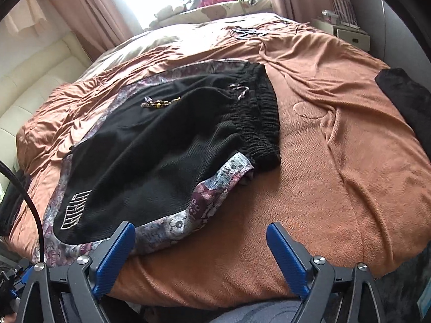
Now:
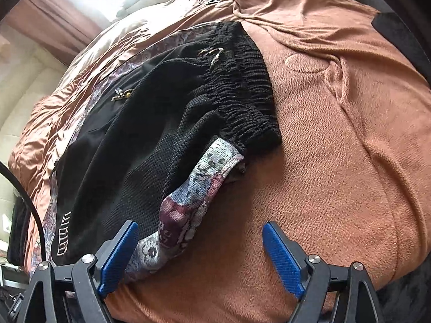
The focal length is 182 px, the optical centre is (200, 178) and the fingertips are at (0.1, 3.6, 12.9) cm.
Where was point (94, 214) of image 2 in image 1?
[116, 194]
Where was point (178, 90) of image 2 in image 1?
[209, 112]
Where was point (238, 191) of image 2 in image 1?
[245, 191]
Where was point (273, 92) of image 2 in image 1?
[279, 129]
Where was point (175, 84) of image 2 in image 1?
[207, 107]
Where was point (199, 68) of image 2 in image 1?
[228, 99]
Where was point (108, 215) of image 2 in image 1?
[133, 195]
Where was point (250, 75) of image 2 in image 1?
[265, 113]
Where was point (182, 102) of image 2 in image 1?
[213, 122]
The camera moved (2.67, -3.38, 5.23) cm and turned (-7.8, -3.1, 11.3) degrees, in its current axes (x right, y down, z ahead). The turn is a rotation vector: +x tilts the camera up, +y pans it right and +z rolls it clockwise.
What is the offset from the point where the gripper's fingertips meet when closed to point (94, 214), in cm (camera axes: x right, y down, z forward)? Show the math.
Same point in image 1: (116, 194)
Lens distortion: too large to triangulate
Depth by eye ≈ 15.8 cm
Right of the camera ≈ -10.8 cm
Down from the camera ≈ 3.7 cm
Offset = (right, down, depth) - fingertips = (-10.8, 3.7, 15.8) - (0.1, 3.6, 12.9) = (-10.9, 0.1, 2.9) cm
Between the fingers? no
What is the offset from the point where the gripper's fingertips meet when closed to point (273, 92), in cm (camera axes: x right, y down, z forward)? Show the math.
Same point in image 1: (279, 129)
Lens distortion: too large to triangulate
Depth by eye ≈ 13.6 cm
Right of the camera ≈ 6.3 cm
Down from the camera ≈ -7.5 cm
Offset = (right, down, depth) - fingertips = (6.3, -7.5, 13.6) - (0.1, 3.6, 12.9) = (6.2, -11.1, 0.7) cm
Between the fingers? no
